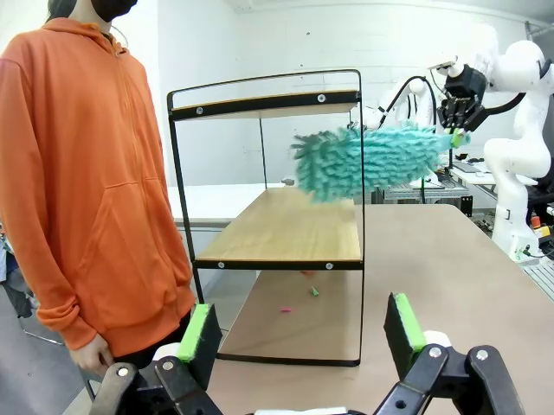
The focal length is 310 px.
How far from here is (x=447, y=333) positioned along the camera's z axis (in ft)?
1.358

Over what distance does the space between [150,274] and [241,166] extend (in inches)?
115.63

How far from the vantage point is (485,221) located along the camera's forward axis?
302.8 cm

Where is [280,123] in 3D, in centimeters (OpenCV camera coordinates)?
(-3.1, -113.8, 341.7)

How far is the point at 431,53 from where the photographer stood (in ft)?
9.675

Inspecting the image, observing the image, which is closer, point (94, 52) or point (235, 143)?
point (94, 52)

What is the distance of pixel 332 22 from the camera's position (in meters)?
2.981

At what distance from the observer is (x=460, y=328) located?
41.9 centimetres

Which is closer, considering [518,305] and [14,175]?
[14,175]

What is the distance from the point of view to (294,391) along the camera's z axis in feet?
1.151

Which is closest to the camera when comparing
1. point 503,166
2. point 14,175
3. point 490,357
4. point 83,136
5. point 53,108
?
point 490,357

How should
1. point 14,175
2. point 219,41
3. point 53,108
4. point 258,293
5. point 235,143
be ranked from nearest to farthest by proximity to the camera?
point 14,175 → point 53,108 → point 258,293 → point 219,41 → point 235,143

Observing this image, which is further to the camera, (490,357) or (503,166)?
(503,166)

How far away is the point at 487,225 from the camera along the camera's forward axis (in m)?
2.916

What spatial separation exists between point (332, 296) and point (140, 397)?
498mm

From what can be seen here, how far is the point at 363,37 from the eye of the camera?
3001mm

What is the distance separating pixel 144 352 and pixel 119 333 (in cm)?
7.9

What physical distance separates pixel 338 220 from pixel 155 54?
1.830 metres

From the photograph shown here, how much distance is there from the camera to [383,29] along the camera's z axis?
2.943m

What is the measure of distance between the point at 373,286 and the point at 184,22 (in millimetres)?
2306

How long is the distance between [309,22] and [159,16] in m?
2.000

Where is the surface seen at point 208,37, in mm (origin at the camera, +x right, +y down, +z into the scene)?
(-659, -1625, 2344)

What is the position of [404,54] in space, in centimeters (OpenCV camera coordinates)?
(137.1, -192.2, 300.0)
